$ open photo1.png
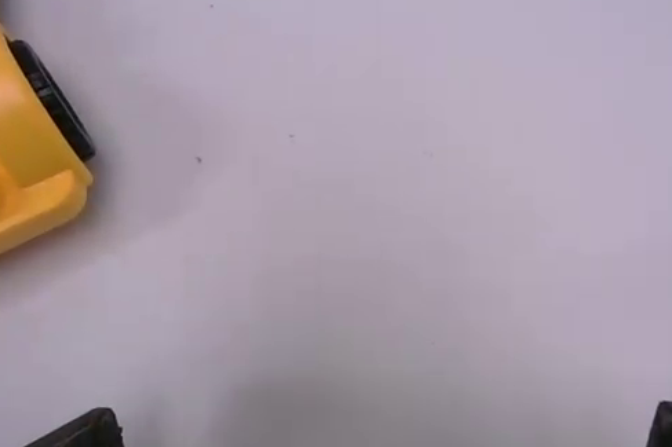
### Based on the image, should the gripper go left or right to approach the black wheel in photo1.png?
Left.

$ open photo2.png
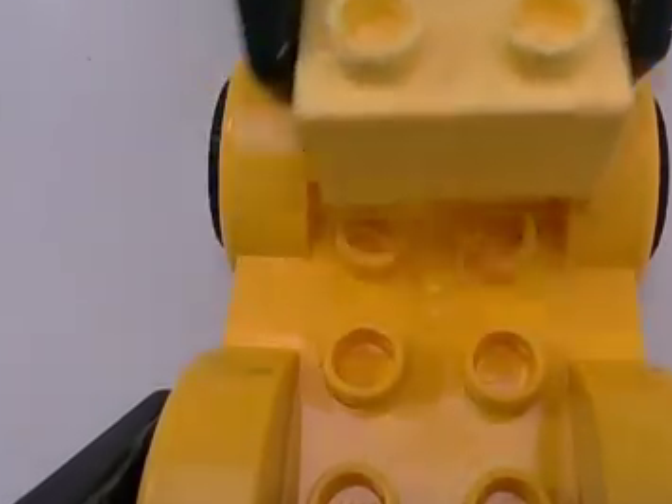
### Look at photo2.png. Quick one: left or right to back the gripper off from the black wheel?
Left.

